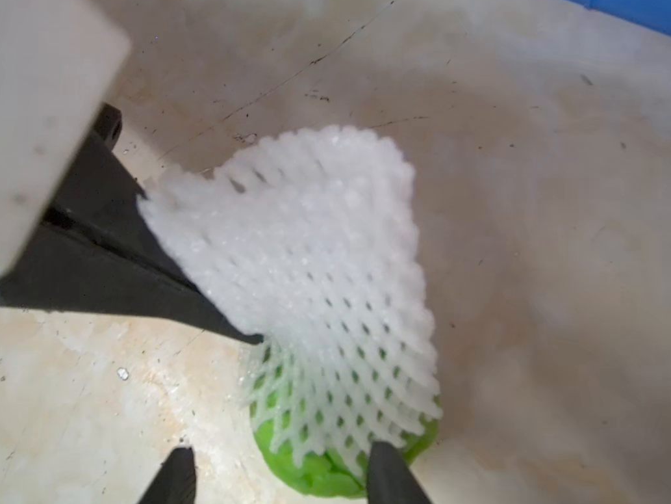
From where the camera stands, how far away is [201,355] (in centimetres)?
22.4

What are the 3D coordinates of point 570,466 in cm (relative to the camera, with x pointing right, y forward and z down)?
(8.8, 18.6, 7.6)

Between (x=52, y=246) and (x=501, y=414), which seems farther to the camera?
(x=501, y=414)

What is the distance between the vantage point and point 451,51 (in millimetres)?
241

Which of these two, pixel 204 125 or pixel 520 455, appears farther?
pixel 204 125

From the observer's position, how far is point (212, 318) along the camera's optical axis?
0.422 feet

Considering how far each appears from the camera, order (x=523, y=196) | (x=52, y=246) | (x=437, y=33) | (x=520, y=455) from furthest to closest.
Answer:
(x=437, y=33) → (x=523, y=196) → (x=520, y=455) → (x=52, y=246)

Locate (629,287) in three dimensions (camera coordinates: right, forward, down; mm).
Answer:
(117, 199, 13)

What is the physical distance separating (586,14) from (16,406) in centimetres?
36.7

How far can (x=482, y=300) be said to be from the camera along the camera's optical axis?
0.680ft

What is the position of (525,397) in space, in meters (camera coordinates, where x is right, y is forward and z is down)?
(0.075, 0.195, 0.054)

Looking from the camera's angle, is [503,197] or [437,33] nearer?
[503,197]

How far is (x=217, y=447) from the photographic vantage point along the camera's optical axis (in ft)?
0.693

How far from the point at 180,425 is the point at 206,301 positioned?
0.400 ft

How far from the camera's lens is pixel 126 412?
224mm

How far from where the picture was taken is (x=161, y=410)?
0.221m

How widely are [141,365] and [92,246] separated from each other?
0.478 feet

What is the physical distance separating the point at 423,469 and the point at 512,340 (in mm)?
63

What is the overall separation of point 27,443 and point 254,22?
0.898 ft

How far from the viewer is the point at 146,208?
0.108m

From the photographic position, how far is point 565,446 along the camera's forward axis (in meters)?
0.188

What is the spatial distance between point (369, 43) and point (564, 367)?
18.1 cm

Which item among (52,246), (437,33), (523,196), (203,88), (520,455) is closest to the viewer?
(52,246)
